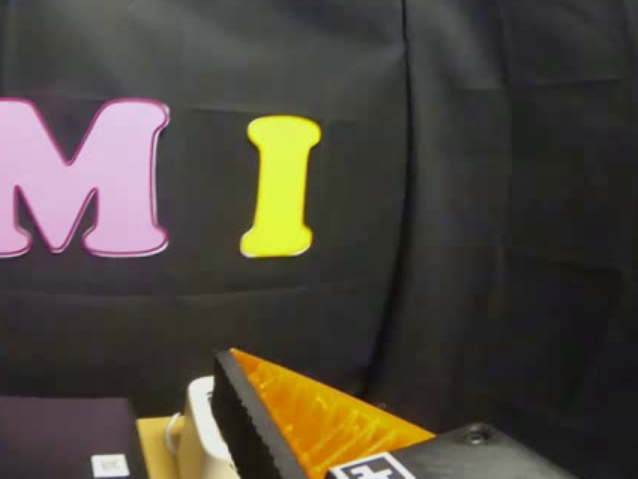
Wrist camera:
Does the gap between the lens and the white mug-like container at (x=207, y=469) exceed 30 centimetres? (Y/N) Y.
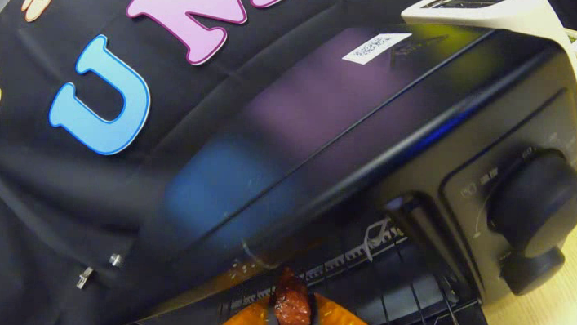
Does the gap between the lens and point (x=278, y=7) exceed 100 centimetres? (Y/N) N.
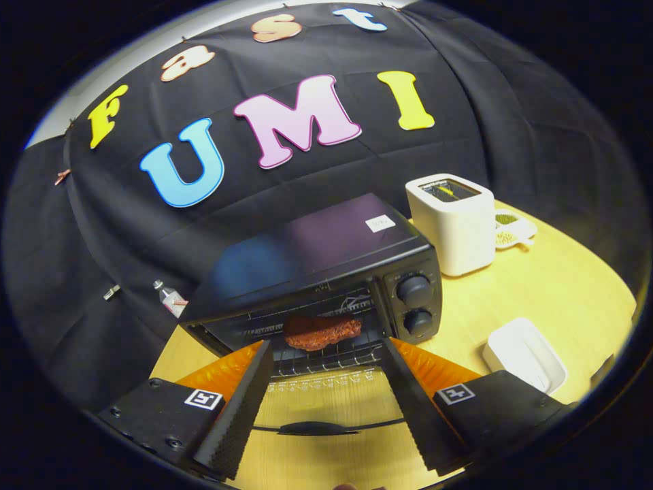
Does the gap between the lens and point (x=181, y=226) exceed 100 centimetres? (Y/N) N.
